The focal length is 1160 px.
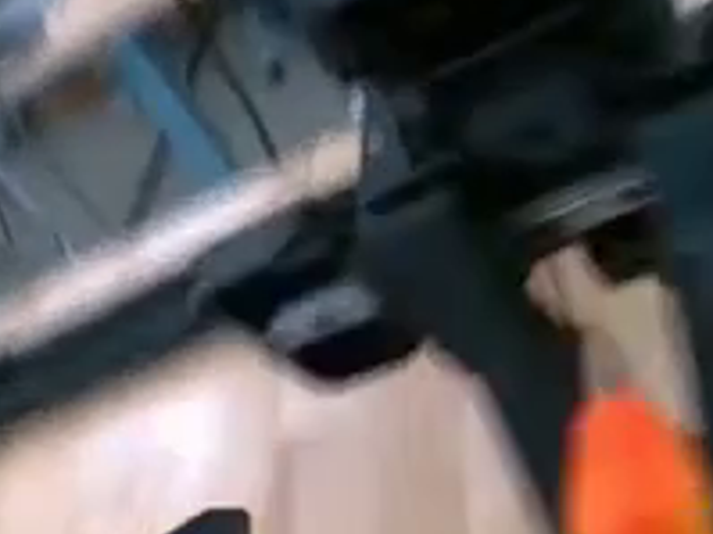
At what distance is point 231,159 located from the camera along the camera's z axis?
7.962ft

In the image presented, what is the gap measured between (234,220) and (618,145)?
518 mm

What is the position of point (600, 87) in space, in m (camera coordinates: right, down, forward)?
(0.050, -0.036, 0.238)

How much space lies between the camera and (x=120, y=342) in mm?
681

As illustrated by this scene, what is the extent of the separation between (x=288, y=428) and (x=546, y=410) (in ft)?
1.059

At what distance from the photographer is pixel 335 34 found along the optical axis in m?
0.220

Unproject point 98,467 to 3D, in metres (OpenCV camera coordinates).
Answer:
(-0.133, 0.105, 0.601)

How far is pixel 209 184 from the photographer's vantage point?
2.395 m

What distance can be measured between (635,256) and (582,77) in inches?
1.74

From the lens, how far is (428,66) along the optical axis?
238mm

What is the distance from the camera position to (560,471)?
214 mm

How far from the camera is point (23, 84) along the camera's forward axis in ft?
6.600

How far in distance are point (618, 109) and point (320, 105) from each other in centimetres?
316.7

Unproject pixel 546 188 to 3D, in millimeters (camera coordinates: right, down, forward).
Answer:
(40, -16, 244)

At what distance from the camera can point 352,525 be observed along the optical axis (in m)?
0.455

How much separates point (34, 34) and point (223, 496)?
5.767 feet

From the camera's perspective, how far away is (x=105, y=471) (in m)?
0.593
